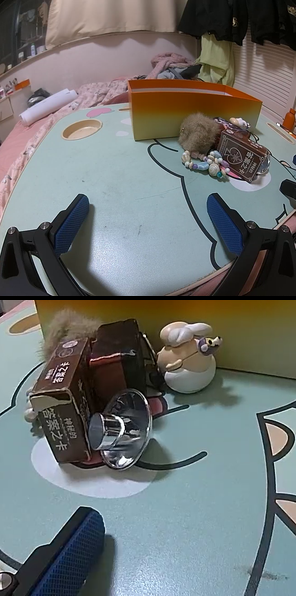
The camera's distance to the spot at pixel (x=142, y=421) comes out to 5.9 inches.
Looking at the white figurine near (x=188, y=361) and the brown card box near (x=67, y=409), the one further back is the white figurine.
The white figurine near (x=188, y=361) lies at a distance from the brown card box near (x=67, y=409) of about 2.9 inches.
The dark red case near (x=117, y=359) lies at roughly 6.3 inches from the camera.
